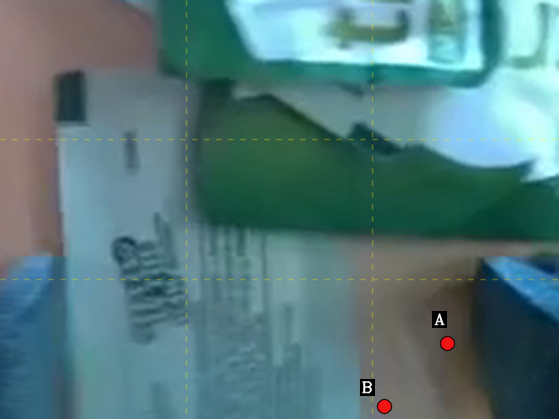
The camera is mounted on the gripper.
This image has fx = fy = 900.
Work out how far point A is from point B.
The real-world distance between point A and point B is approximately 10 mm.
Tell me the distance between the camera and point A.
The photo places point A at a depth of 105 mm.
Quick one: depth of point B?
Looking through the camera, point B is about 104 mm away.
